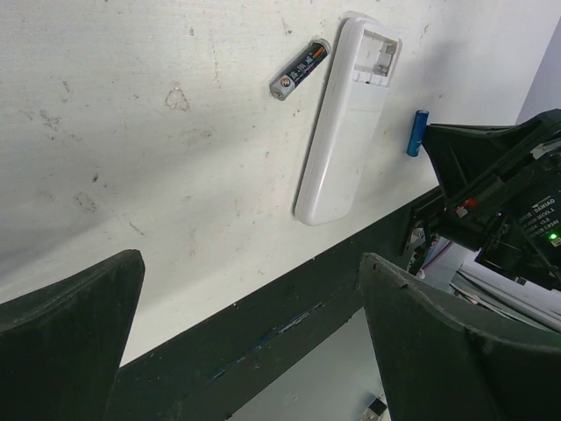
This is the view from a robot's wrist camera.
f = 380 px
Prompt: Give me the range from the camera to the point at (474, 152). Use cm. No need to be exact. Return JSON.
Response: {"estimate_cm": 31}

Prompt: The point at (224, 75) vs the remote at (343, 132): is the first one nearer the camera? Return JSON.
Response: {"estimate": true}

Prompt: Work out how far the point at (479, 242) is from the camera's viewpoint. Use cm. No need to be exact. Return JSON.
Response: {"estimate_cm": 47}

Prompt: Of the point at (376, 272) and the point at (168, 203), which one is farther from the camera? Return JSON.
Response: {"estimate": "point at (168, 203)"}

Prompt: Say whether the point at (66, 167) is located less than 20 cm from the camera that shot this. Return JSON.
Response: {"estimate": true}

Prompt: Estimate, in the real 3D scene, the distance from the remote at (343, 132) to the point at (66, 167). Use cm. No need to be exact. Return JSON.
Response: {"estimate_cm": 16}

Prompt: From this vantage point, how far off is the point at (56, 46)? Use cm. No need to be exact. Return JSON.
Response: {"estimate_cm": 12}

